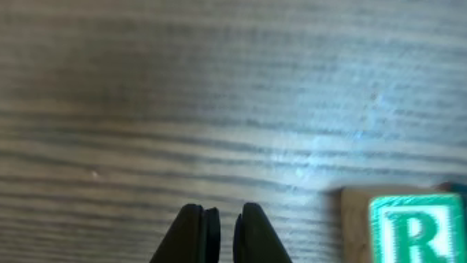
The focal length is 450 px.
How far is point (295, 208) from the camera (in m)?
0.17
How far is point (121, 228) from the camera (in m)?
0.17
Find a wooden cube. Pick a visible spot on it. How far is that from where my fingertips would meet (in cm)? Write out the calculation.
Where the fingertips would meet: at (206, 229), depth ~ 9.5 cm
Wooden cube: at (406, 249), depth ~ 13.9 cm
Forward = object depth - fingertip depth = 13.9 - 9.5 = 4.4 cm
Right of the fingertips ~ 6.2 cm
Down from the fingertips ~ 2.2 cm
Distance = sqrt(forward**2 + right**2 + down**2) = sqrt(4.4**2 + 6.2**2 + 2.2**2) = 7.9 cm
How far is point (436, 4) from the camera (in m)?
0.18
